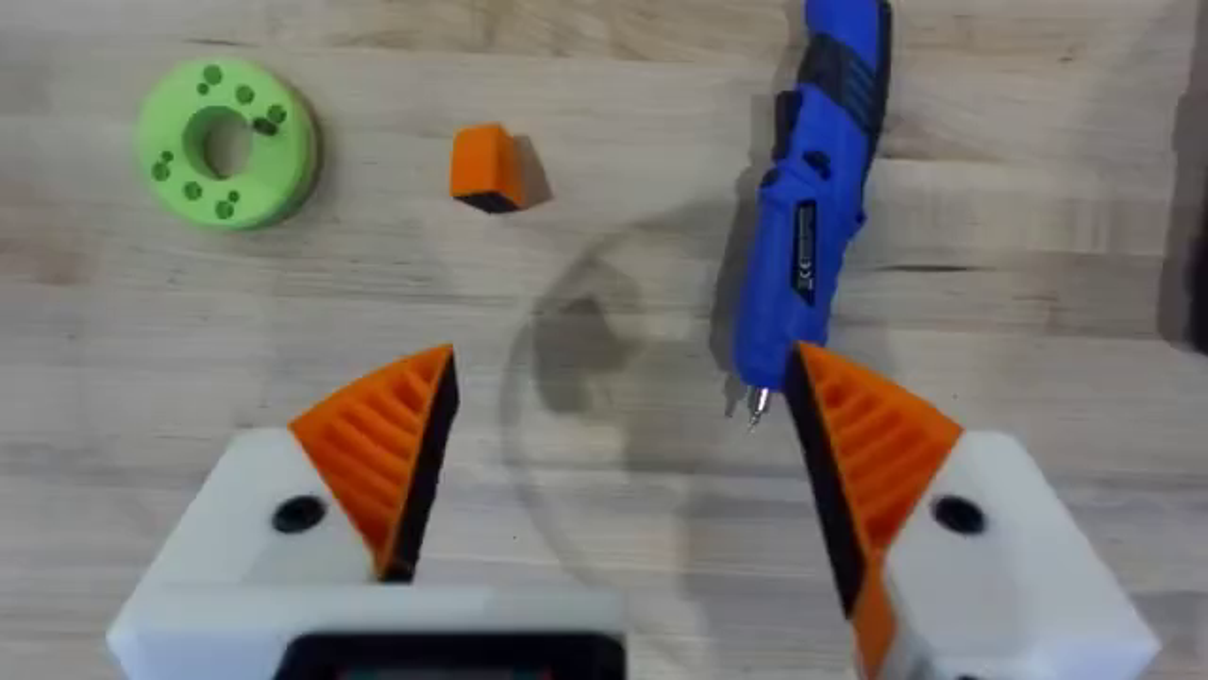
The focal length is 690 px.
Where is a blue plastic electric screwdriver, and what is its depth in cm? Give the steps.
Location: (810, 180)
Opposite edges: (758, 200), (861, 220)
Size in pixels = √((861 - 758)² + (220 - 200)²) = 105 px
Actual size ≈ 5.2 cm
Distance = focal length × actual size / size in pixels = 690 × 5.2 / 105 = 34.2 cm
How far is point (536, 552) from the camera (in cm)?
39.5
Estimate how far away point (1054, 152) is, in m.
0.374
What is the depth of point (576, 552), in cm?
39.5
